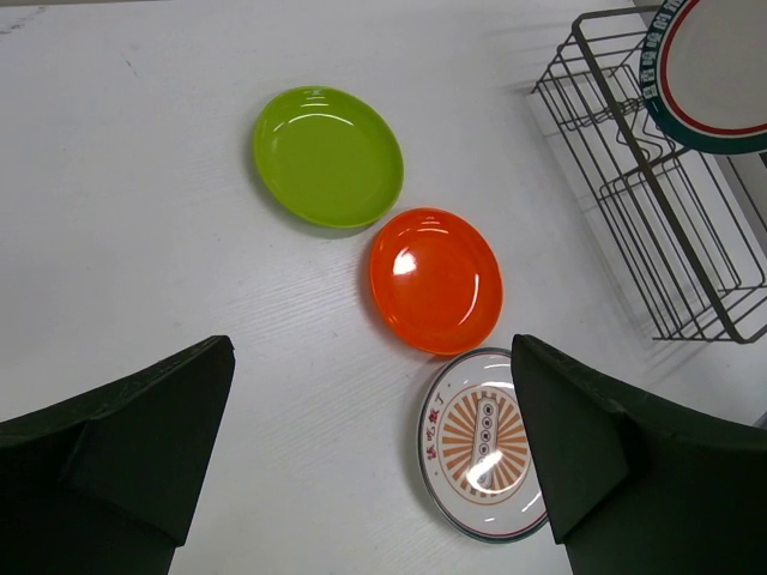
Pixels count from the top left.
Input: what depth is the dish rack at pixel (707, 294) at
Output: 49.3 cm
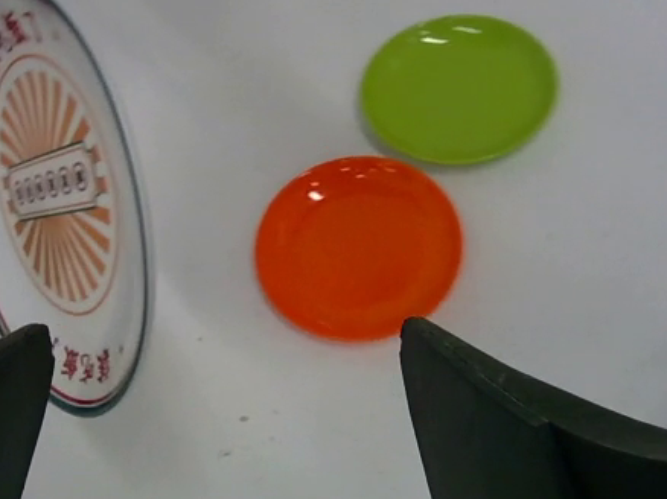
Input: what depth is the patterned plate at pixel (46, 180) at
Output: 25.1 cm
